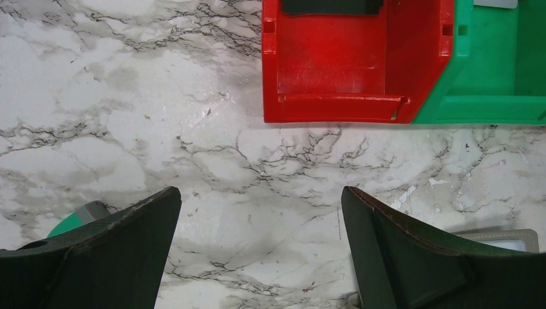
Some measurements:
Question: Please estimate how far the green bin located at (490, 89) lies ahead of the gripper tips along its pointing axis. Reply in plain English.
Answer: The forward distance from the fingertips along the gripper's axis to the green bin is 0.13 m.

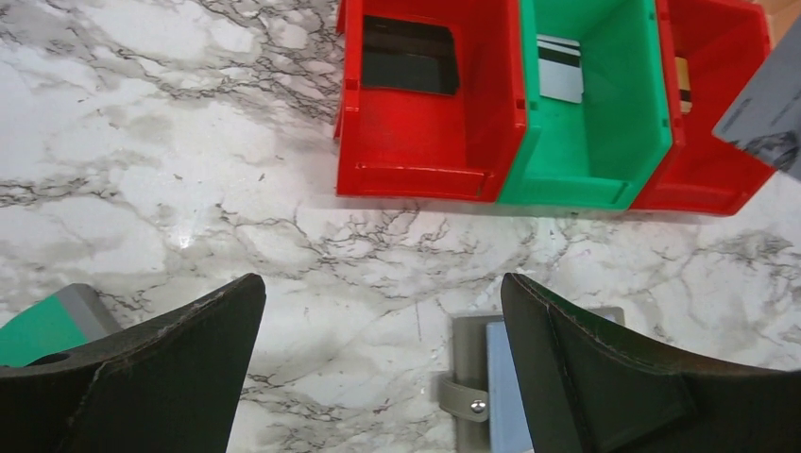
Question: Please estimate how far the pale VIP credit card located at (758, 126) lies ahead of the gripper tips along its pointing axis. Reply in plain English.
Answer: The forward distance from the fingertips along the gripper's axis to the pale VIP credit card located at (758, 126) is 0.10 m.

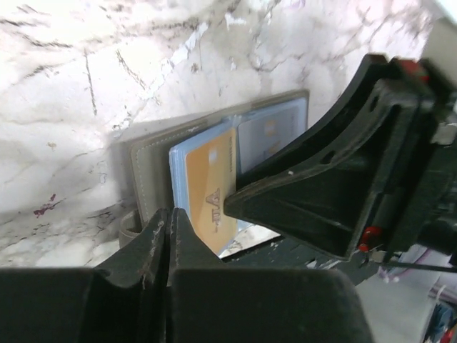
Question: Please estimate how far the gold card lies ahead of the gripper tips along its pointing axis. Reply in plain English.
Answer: The forward distance from the fingertips along the gripper's axis to the gold card is 0.05 m.

